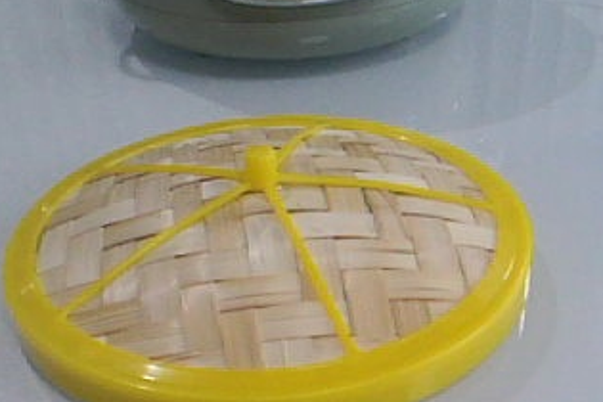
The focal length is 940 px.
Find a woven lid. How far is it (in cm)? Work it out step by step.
Pixel: (268, 270)
Edge pixels: (4, 277), (531, 277)
Apparent size = 531 - 4 = 527 px
Actual size ~ 21.0 cm
Distance = focal length * actual size / apparent size = 940 * 21.0 / 527 = 37.5 cm
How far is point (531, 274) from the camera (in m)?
0.401
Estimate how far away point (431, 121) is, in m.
0.520
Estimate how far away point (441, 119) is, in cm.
52.0
